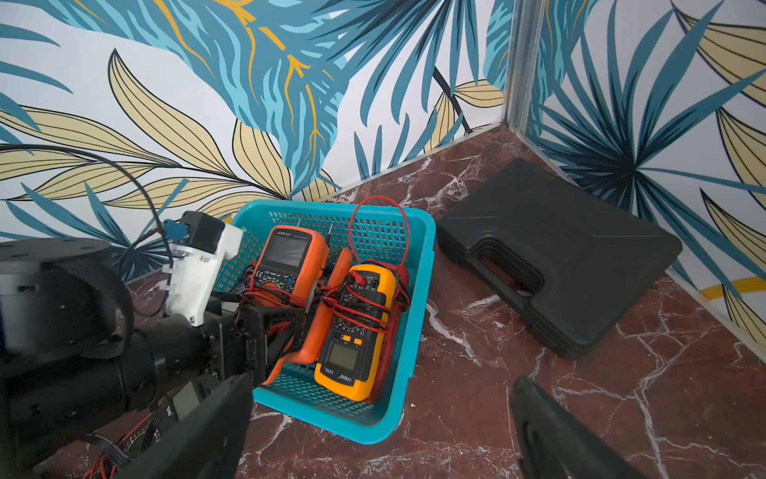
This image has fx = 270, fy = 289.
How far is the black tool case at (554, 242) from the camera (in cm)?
36.1
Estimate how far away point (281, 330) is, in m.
0.292
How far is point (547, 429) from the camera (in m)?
0.075
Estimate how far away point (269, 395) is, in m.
0.291
